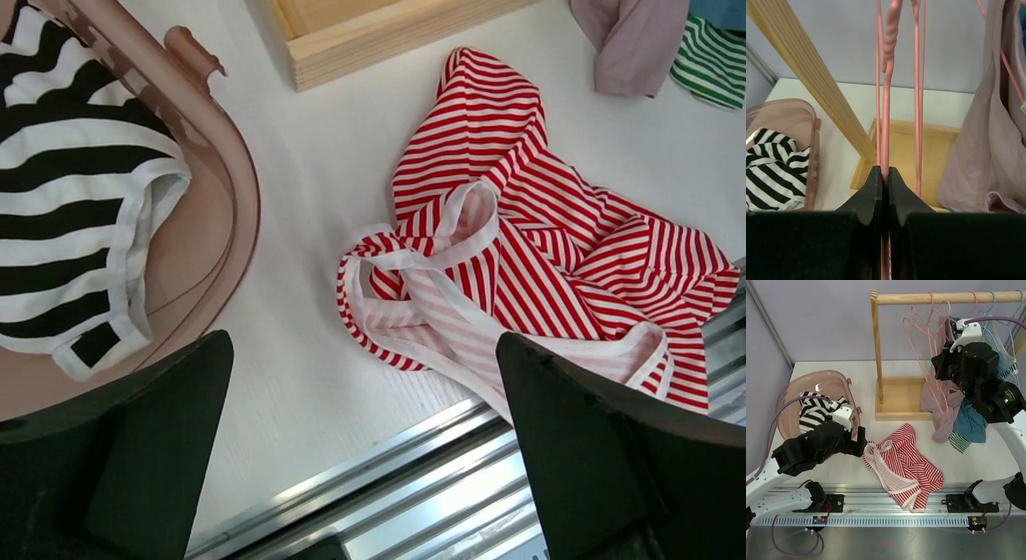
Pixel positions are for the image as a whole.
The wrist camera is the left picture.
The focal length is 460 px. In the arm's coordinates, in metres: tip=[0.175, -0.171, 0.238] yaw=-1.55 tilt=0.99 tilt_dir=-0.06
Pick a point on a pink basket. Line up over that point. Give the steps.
Pink basket: pixel (222, 198)
Where the gripper would land: (340, 339)
Offset right in the picture ≈ -0.096 m
Offset up in the picture ≈ 0.108 m
Picture right, in the arm's axes = (cos(yaw), sin(yaw)) = (cos(-1.55), sin(-1.55)) = (0.021, -1.000)
Picture up, in the arm's axes = (-sin(yaw), cos(yaw)) = (1.000, 0.021)
Move = offset right × picture right + offset up × picture up = -0.096 × (0.021, -1.000) + 0.108 × (1.000, 0.021) = (0.106, 0.098) m
Target = tip + move = (0.175, -0.171) + (0.106, 0.098) = (0.281, -0.073) m
Distance to move = √(0.106² + 0.098²) = 0.144 m
Lined up before moving (within 0.02 m)? 0.144 ≥ 0.02, so no
